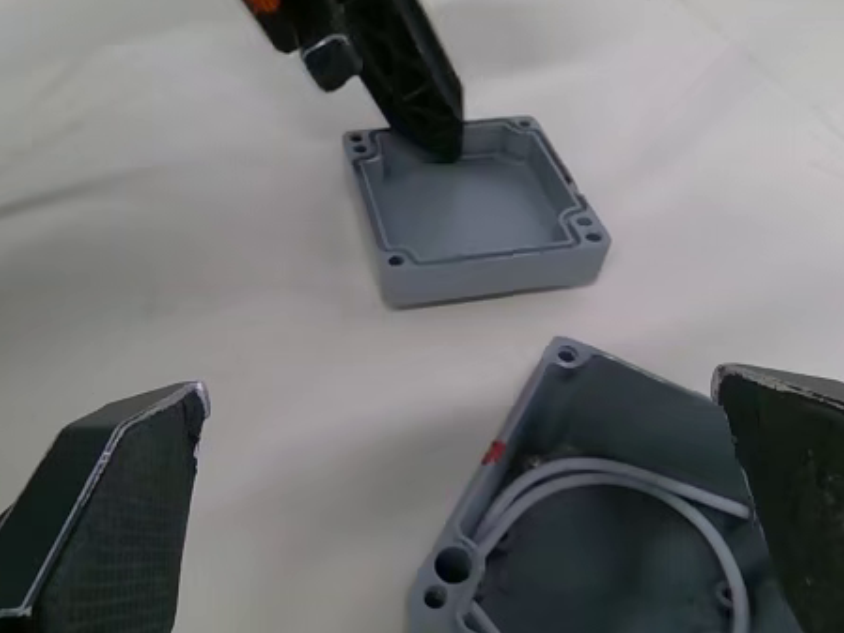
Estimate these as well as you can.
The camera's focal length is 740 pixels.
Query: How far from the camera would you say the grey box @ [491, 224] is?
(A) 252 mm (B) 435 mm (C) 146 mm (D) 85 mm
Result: A
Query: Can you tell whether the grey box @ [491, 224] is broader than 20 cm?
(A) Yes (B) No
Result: B
